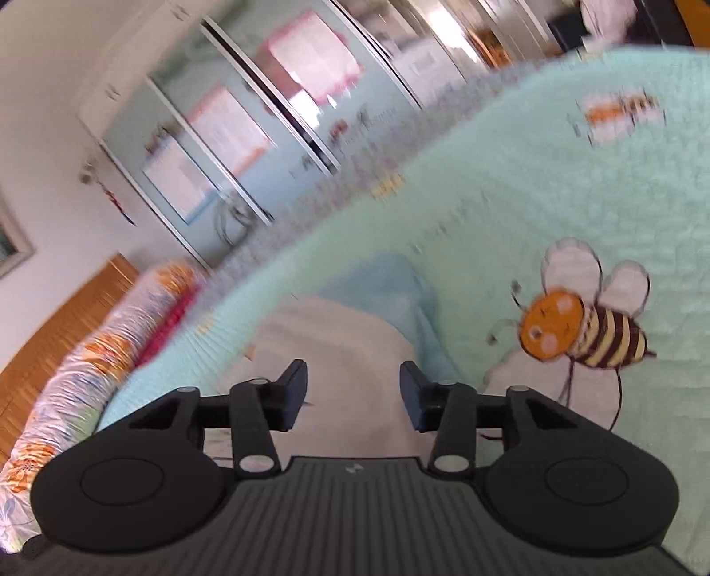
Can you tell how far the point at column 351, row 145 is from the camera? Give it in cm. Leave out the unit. 209.7
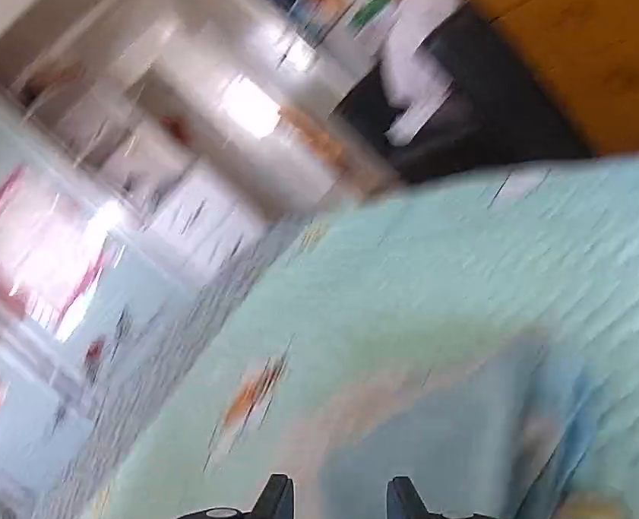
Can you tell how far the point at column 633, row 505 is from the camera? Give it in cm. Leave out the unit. 14.1
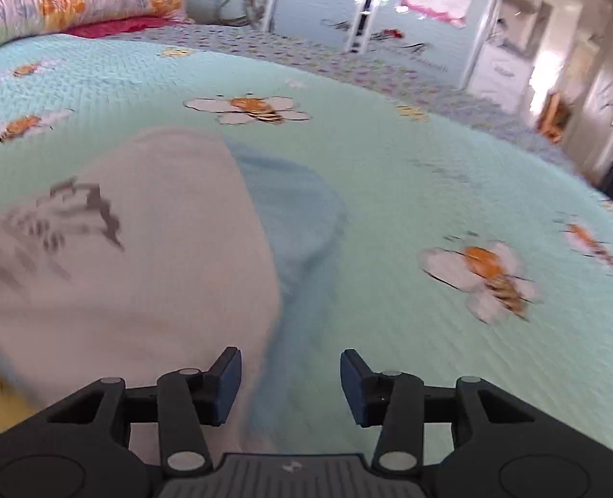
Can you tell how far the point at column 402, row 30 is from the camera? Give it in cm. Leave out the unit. 192.0
